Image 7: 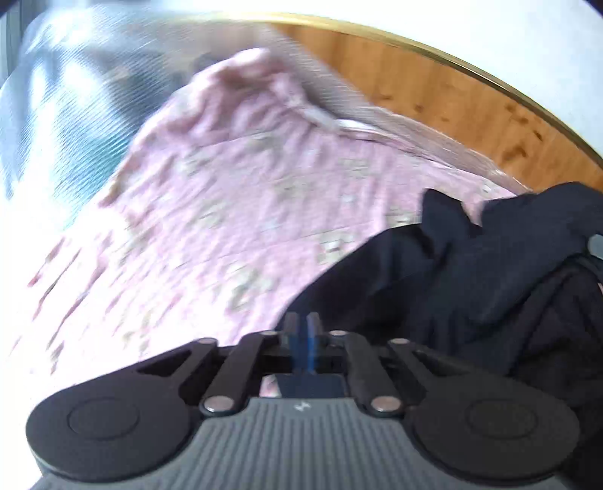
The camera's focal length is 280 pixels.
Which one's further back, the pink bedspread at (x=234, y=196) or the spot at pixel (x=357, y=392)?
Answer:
The pink bedspread at (x=234, y=196) is the farther one.
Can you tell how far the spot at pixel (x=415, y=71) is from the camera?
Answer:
Somewhere near 40.5 cm.
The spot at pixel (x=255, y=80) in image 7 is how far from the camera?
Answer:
It's about 42.1 cm away.
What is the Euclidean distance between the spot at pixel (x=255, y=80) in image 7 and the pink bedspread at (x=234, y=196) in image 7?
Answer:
approx 22.2 cm
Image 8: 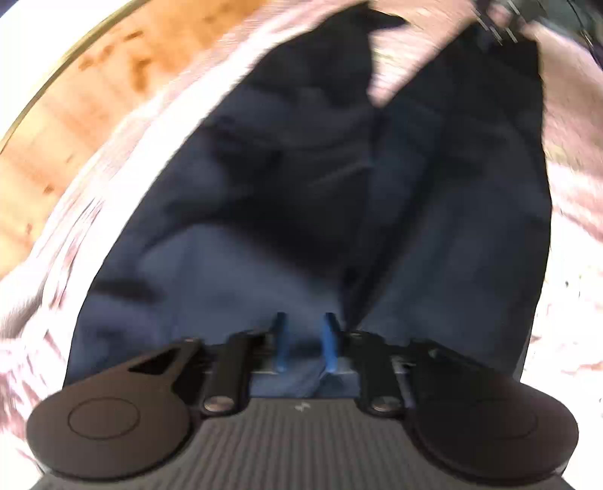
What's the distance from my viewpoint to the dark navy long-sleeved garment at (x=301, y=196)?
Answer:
Its depth is about 25.2 cm.
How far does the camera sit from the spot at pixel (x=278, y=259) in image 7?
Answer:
I'd estimate 34.5 cm.
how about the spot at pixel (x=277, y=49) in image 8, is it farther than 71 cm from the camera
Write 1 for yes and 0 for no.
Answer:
0
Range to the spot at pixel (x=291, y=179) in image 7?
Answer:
Roughly 44.3 cm.
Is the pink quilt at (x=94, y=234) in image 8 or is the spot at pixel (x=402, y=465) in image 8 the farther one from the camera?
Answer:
Looks like the pink quilt at (x=94, y=234) in image 8.
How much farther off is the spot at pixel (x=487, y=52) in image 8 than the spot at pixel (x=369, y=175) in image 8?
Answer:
The spot at pixel (x=487, y=52) in image 8 sits 5.3 cm further back.
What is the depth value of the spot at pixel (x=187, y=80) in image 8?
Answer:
Depth: 37.4 cm.
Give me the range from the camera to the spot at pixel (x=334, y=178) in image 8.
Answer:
The depth is 25.0 cm.
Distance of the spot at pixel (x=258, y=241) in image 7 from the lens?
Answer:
About 35.9 cm from the camera.
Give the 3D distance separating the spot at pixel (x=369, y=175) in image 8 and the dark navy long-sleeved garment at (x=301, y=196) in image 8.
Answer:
6.6 cm or so.
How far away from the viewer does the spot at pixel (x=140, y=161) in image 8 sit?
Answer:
Approximately 33.9 cm.
